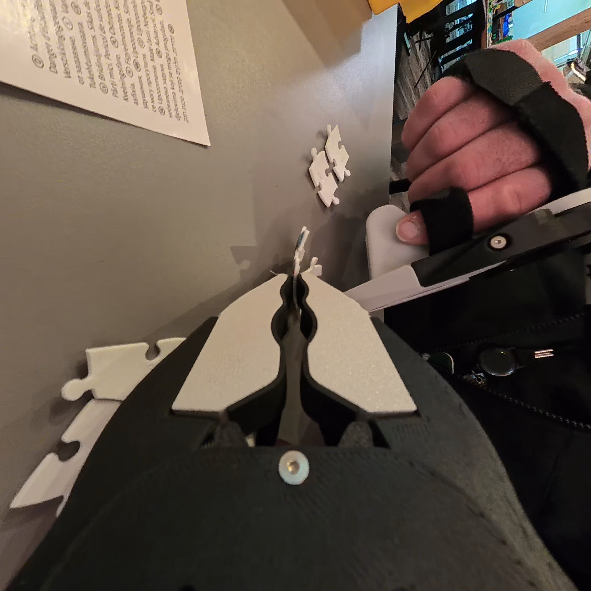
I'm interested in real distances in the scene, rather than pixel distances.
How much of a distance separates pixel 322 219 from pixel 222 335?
0.130 metres

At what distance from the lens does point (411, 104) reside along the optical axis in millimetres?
2799

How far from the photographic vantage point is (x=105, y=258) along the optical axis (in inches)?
3.31

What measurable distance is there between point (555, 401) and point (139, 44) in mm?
376

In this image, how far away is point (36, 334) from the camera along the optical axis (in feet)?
0.236

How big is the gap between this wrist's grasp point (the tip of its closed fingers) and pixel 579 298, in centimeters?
28.3

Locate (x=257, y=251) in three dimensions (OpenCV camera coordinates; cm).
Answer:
(-2.1, -2.4, 13.6)

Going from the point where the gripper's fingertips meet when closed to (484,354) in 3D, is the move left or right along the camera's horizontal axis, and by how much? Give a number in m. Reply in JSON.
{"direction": "right", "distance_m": 0.189}

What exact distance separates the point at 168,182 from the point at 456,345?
0.943 ft

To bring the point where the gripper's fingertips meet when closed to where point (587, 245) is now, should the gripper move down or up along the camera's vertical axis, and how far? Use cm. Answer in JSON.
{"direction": "up", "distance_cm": 1.9}

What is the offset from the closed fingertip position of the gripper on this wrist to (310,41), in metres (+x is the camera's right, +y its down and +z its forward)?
(0.010, -0.165, 0.028)

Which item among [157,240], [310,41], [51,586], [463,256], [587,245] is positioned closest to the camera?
[51,586]

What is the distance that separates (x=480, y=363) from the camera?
0.249 m

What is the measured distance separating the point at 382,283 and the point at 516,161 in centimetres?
8.5

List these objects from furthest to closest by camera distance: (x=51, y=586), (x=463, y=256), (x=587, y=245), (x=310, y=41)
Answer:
(x=310, y=41) → (x=587, y=245) → (x=463, y=256) → (x=51, y=586)

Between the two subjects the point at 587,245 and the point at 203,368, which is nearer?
the point at 203,368

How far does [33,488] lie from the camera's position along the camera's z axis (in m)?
0.070

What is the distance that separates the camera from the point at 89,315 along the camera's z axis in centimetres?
8.1

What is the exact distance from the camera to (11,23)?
2.65 inches

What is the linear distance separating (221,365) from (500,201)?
0.149 meters

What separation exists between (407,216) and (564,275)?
22.8cm

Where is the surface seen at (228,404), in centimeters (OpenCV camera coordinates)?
(-1.7, 2.8, 6.4)

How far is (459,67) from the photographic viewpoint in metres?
0.130

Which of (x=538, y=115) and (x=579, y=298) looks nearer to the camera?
(x=538, y=115)

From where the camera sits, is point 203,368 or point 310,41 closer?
point 203,368

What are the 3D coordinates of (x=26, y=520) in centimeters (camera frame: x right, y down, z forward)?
(-7.6, 6.4, 7.0)

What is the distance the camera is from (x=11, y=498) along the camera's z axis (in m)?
0.069
